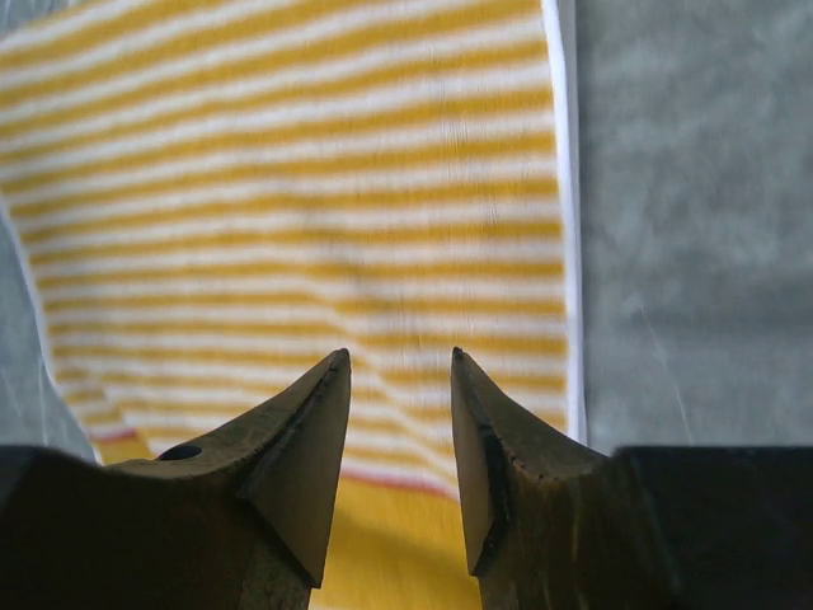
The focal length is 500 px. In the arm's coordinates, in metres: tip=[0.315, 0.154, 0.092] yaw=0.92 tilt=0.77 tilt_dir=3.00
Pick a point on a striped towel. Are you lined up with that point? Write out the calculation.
Striped towel: at (249, 187)
Spot straight below the gripper: (480, 310)
Gap right in the picture ≈ -0.121 m
Gap up in the picture ≈ 0.052 m
Picture right, in the arm's axes = (cos(yaw), sin(yaw)) = (cos(0.92), sin(0.92)) = (0.606, 0.796)
Picture up, in the arm's axes = (-sin(yaw), cos(yaw)) = (-0.796, 0.606)
Move = gap right × picture right + gap up × picture up = -0.121 × (0.606, 0.796) + 0.052 × (-0.796, 0.606) = (-0.115, -0.065) m
New position = tip + move = (0.315, 0.154) + (-0.115, -0.065) = (0.200, 0.089) m
Distance to move = √((-0.115)² + (-0.065)²) = 0.132 m
Lined up (within 0.02 m)? 0.132 ≥ 0.02, so no
